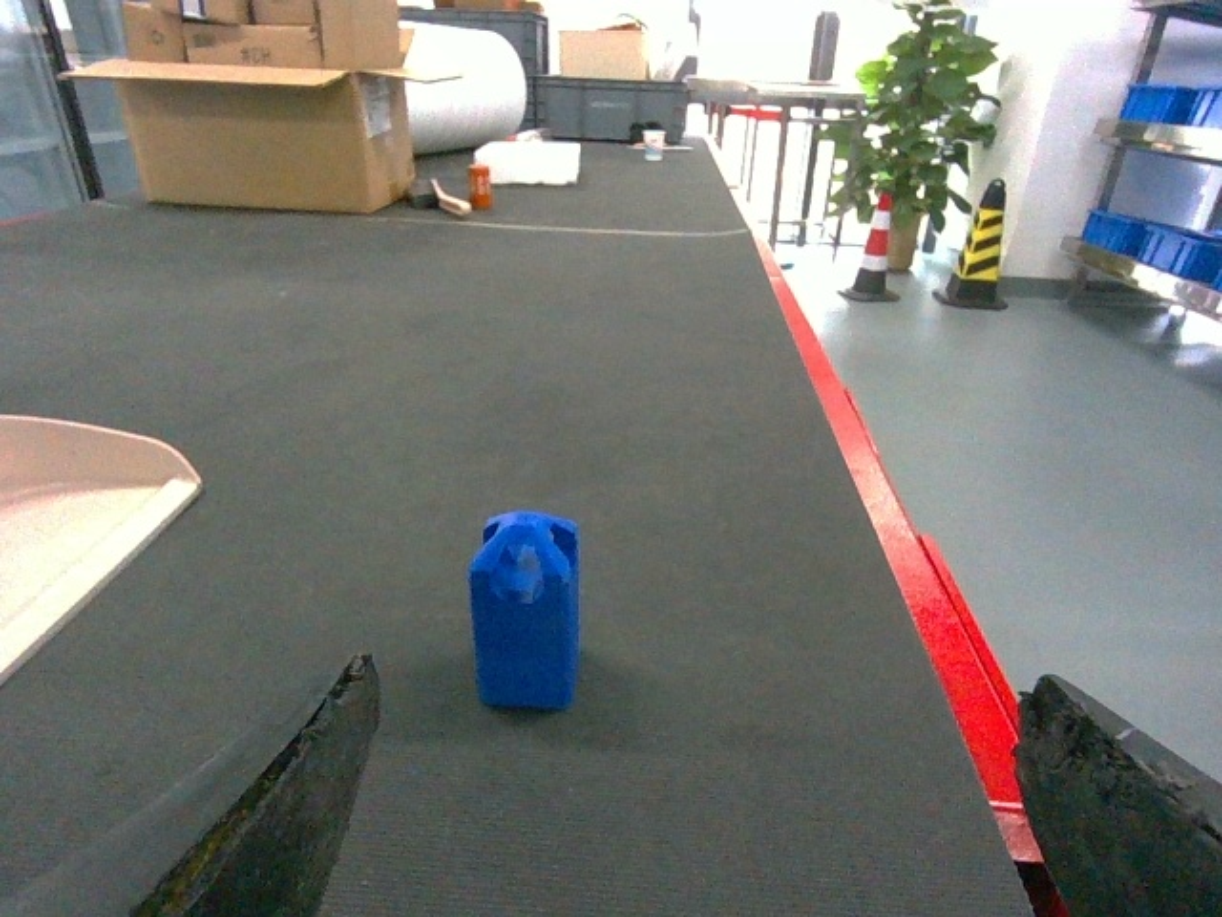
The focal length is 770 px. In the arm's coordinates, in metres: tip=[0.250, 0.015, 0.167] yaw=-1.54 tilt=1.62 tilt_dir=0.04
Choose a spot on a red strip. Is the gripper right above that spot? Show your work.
Red strip: at (898, 554)
Where the gripper would land: below the image
Error right in the image ≈ 0.171 m
Error up in the image ≈ 0.344 m
Image right, in the arm's axes = (cos(yaw), sin(yaw)) = (cos(-1.54), sin(-1.54)) = (0.031, -1.000)
Image up, in the arm's axes = (-sin(yaw), cos(yaw)) = (1.000, 0.031)
Move = error right · image right + error up · image up = 0.171 · (0.031, -1.000) + 0.344 · (1.000, 0.031) = (0.349, -0.160) m
Goal = tip + move = (0.250, 0.015) + (0.349, -0.160) = (0.599, -0.145) m
Length of the move = √(0.349² + (-0.160)²) = 0.384 m
Lined up (within 0.02 m)? 0.384 ≥ 0.02, so no
